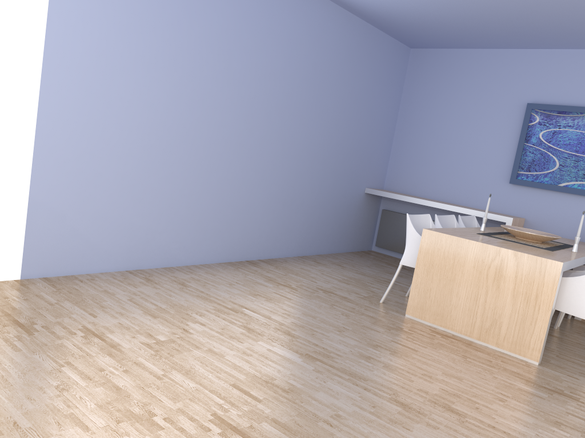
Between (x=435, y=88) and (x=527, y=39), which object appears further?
(x=435, y=88)

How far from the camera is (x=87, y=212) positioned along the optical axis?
362cm

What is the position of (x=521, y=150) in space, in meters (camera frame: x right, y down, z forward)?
(2.55, -0.76, 5.62)

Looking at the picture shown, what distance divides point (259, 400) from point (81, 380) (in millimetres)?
786

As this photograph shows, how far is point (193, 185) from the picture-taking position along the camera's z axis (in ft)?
14.1

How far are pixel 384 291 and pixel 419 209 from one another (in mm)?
2042

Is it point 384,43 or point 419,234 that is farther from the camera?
point 384,43

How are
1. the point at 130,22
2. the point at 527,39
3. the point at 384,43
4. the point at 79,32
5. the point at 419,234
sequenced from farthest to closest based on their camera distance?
the point at 384,43, the point at 527,39, the point at 419,234, the point at 130,22, the point at 79,32

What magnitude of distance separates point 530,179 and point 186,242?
378 centimetres

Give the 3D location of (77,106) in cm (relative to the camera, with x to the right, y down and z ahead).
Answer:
(-144, -76, 340)

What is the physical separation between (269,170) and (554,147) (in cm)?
307

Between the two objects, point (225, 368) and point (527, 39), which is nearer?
point (225, 368)

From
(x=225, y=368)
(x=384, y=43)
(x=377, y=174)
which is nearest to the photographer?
(x=225, y=368)

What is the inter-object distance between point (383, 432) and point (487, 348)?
5.58 feet

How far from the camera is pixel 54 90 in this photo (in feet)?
10.7

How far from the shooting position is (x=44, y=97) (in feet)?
10.6

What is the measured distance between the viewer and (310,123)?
17.4ft

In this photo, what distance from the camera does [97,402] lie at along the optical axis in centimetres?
206

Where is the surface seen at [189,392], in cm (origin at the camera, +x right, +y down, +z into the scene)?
(-46, 78, 226)

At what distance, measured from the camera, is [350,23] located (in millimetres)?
5469

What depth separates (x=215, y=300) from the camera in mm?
3607

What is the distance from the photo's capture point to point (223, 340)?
291 cm

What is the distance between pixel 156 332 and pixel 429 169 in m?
4.49
